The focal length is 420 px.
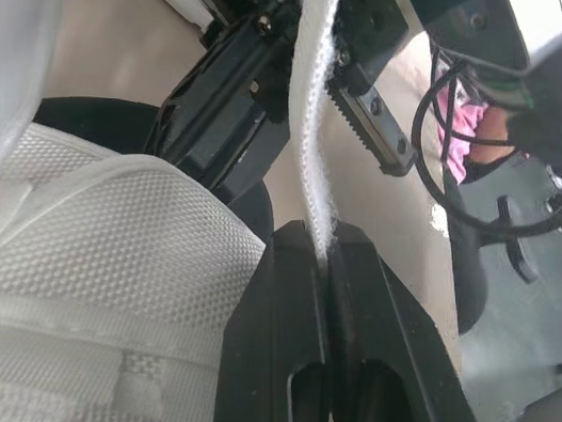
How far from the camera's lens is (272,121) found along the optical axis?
123 millimetres

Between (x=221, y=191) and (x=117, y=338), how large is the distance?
0.169ft

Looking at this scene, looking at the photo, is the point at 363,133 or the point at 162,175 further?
the point at 363,133

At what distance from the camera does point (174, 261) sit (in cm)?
8.4

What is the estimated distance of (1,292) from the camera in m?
0.07

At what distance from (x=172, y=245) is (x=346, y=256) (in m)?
0.04

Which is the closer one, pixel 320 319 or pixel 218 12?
pixel 320 319

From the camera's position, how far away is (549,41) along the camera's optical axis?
0.09 meters

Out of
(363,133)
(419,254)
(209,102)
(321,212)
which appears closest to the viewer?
(321,212)

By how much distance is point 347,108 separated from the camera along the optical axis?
5.57 inches

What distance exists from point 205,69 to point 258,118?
0.064 ft

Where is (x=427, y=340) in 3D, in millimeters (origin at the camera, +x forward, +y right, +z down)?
(62, 22, 19)

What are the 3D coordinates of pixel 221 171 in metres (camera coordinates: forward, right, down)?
(0.115, -0.016, -0.011)

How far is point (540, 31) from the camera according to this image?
85 millimetres

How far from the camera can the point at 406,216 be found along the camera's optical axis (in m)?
0.29

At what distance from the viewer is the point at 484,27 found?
9.0cm

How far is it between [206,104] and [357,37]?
0.148 feet
